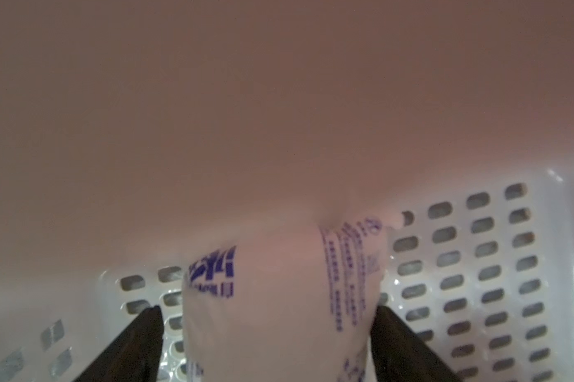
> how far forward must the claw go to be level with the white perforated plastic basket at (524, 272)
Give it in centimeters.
2 centimeters
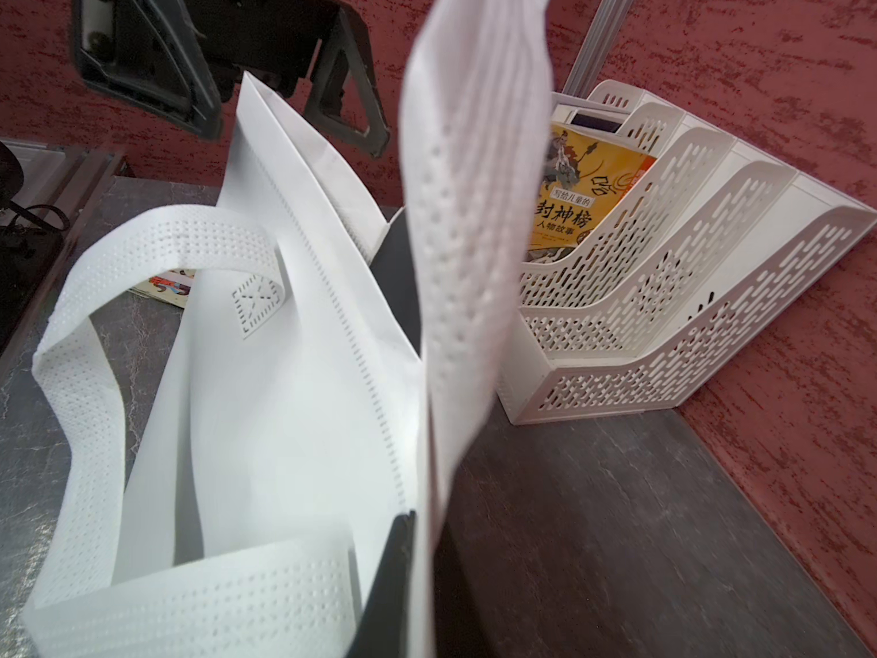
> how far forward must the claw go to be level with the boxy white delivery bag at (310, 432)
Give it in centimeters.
4 centimeters
